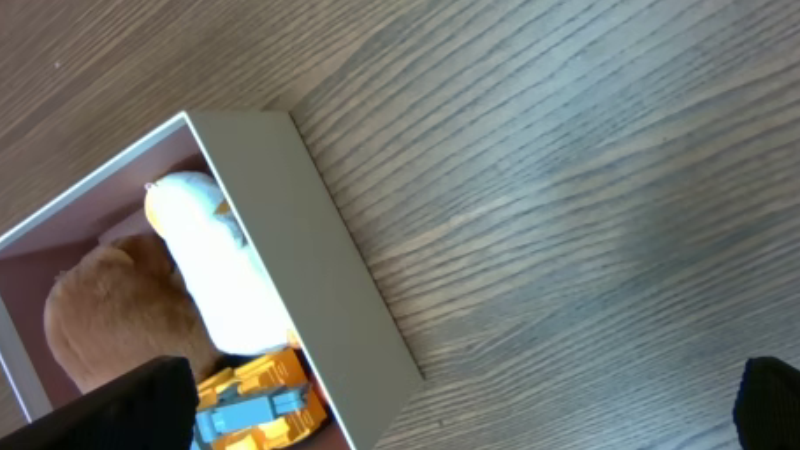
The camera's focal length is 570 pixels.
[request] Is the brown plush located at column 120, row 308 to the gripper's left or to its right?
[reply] Left, that's it.
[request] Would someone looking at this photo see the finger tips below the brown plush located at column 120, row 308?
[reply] Yes.
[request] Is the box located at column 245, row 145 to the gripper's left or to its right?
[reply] Left, that's it.
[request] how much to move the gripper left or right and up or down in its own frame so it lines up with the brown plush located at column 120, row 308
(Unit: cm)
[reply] The gripper should go 19.9 cm to the left and 13.5 cm down.
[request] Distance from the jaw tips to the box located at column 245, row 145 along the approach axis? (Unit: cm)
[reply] That'd be 21.4 cm.
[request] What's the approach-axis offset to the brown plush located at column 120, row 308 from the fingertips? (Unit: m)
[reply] 0.198 m from the fingertips.
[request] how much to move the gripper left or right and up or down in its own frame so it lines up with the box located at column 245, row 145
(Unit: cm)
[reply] Aligning the claw with the box located at column 245, row 145 in the gripper's own frame takes 11.5 cm to the left and 3.9 cm down.
